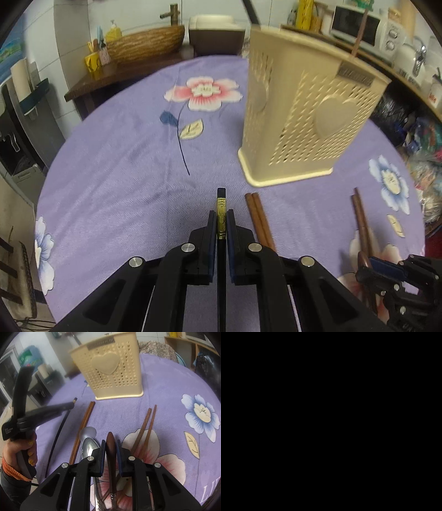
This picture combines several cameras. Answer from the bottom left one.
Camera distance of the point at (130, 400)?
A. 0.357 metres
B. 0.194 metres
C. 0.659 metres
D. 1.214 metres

B

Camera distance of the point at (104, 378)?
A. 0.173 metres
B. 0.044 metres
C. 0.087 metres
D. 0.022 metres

A

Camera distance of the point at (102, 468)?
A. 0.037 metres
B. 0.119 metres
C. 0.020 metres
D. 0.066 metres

D

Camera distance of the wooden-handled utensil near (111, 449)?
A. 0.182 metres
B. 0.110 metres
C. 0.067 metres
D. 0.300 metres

B

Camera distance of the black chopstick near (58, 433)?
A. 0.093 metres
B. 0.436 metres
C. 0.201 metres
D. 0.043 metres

C

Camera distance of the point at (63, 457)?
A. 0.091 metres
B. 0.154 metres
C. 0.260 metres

B

